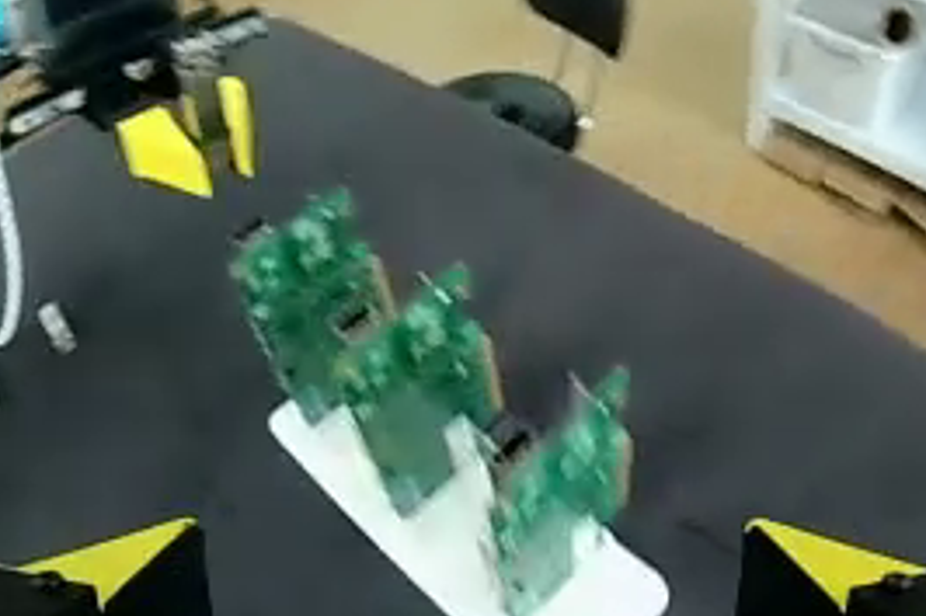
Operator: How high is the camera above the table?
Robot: 33.6 centimetres
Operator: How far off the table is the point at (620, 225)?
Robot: 0.0 centimetres
